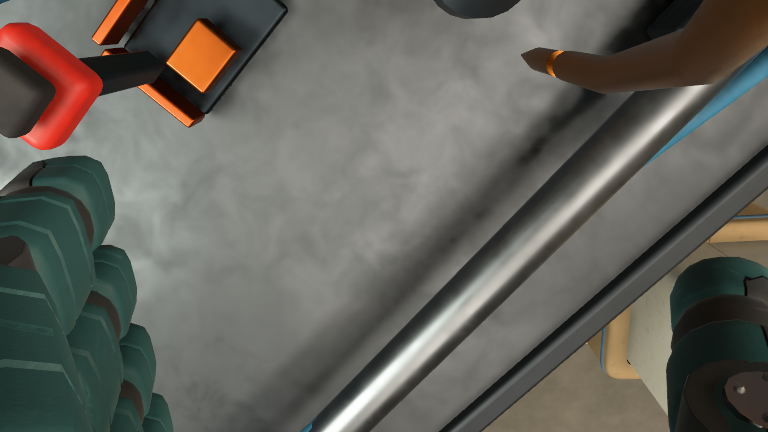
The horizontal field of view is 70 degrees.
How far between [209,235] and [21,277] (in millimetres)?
606

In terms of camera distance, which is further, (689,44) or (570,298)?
(570,298)

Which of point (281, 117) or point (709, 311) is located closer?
point (709, 311)

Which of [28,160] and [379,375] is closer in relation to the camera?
[379,375]

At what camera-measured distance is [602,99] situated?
612mm

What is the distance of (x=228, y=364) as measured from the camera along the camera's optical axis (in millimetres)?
730

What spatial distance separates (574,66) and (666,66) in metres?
0.17

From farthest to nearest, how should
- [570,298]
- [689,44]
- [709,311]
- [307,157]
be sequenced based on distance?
1. [570,298]
2. [307,157]
3. [689,44]
4. [709,311]

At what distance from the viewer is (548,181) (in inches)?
21.33

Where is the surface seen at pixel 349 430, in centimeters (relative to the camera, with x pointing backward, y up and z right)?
(-60.9, -23.9, -3.8)

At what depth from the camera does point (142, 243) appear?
2.205ft

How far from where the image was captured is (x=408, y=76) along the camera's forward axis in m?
0.60

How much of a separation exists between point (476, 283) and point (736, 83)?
30.7cm

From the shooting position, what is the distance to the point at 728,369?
0.11 m

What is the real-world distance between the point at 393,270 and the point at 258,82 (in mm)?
275

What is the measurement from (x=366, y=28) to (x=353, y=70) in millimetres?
46

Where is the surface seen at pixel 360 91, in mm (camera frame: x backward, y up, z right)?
(-610, 139, -26)

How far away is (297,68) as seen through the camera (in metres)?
0.60

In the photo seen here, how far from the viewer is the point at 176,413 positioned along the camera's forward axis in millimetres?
757

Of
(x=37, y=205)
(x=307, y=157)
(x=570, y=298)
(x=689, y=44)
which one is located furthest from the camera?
(x=570, y=298)

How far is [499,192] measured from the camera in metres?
0.65

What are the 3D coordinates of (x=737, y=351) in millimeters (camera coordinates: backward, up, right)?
(-120, -30, 77)

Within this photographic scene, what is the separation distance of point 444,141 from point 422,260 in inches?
5.96
